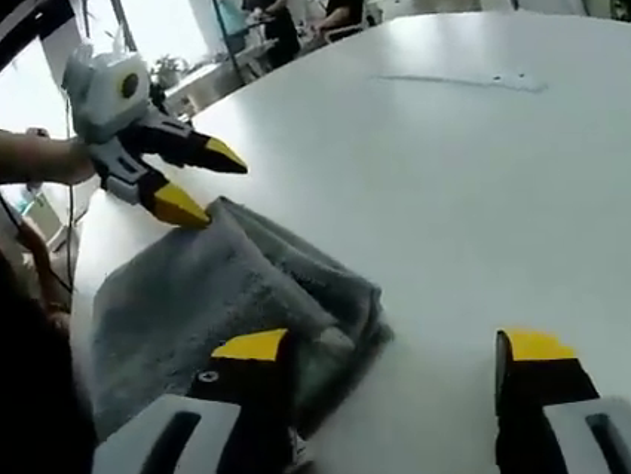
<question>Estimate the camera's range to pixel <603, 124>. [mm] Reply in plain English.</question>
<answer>Pixel <603, 124> lies at roughly 177 millimetres from the camera.</answer>
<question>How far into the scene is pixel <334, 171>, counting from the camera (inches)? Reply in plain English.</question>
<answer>The estimated depth of pixel <334, 171> from the camera is 11.1 inches.</answer>
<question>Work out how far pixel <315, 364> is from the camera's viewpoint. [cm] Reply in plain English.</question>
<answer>Pixel <315, 364> is at a depth of 12.7 centimetres.</answer>
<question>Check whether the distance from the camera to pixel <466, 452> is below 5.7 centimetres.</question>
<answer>no</answer>
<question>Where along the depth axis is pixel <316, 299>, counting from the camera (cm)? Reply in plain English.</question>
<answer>Pixel <316, 299> has a depth from the camera of 14.6 centimetres.</answer>
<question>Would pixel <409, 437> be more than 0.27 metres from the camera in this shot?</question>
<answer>no</answer>
